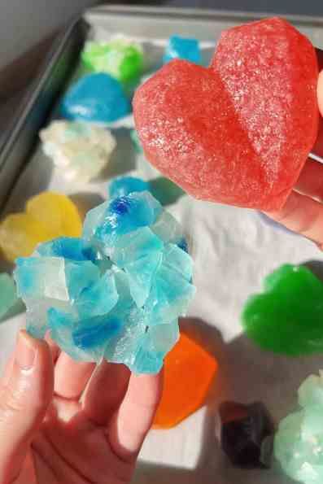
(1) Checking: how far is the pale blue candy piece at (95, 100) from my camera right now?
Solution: ~72.5 centimeters
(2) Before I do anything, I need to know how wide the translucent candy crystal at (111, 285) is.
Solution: ~7.7 centimeters
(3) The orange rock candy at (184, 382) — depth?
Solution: ~58.0 centimeters
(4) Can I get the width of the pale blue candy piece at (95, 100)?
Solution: ~5.2 centimeters
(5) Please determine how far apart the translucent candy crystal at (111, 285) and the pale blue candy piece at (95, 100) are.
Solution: ~30.2 centimeters
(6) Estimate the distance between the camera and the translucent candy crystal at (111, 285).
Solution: ~45.5 centimeters
